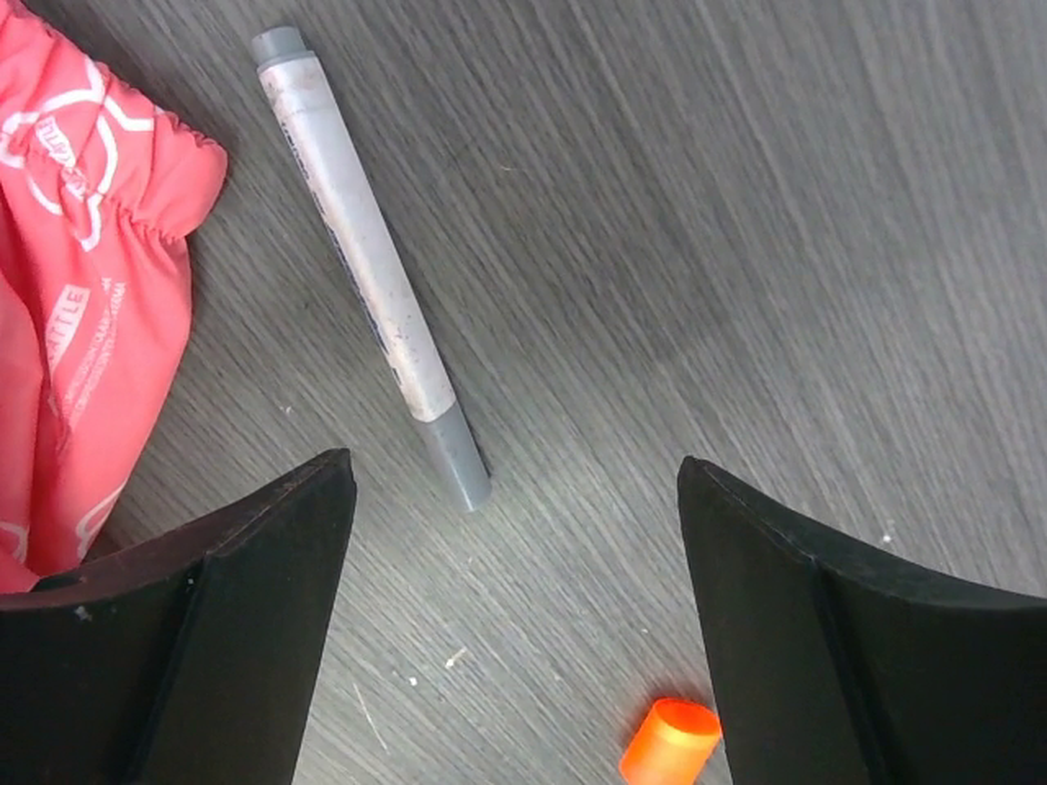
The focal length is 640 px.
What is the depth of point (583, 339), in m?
0.170
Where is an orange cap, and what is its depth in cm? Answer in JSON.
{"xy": [668, 746], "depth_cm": 21.6}
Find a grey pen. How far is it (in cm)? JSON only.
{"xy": [368, 278], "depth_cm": 14.9}
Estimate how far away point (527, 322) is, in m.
0.167
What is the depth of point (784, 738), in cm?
9.0
